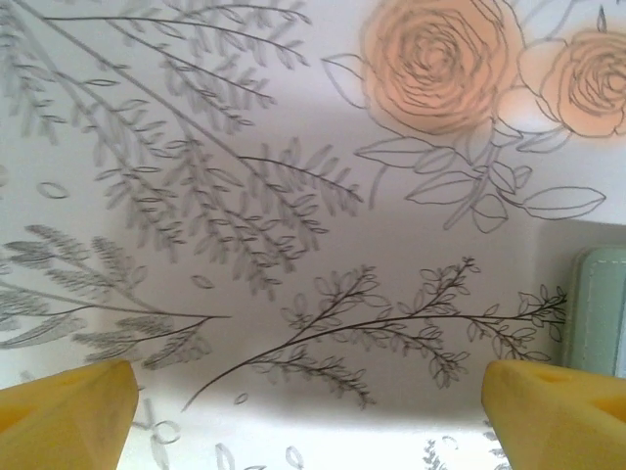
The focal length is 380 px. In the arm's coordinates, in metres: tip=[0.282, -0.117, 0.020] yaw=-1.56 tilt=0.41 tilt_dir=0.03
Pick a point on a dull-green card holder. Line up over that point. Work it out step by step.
Dull-green card holder: pixel (594, 348)
Spot straight below the gripper: (323, 361)
Error right in the image ≈ 0.072 m
Error up in the image ≈ 0.002 m
Image right, in the arm's axes = (cos(yaw), sin(yaw)) = (cos(-1.56), sin(-1.56)) = (0.011, -1.000)
Image up, in the arm's axes = (-sin(yaw), cos(yaw)) = (1.000, 0.011)
Move = error right × image right + error up × image up = 0.072 × (0.011, -1.000) + 0.002 × (1.000, 0.011) = (0.003, -0.072) m
New position = tip + move = (0.282, -0.117) + (0.003, -0.072) = (0.285, -0.189) m
Distance to move = √(0.003² + (-0.072)²) = 0.072 m
Lined up before moving (within 0.02 m)? 0.072 ≥ 0.02, so no
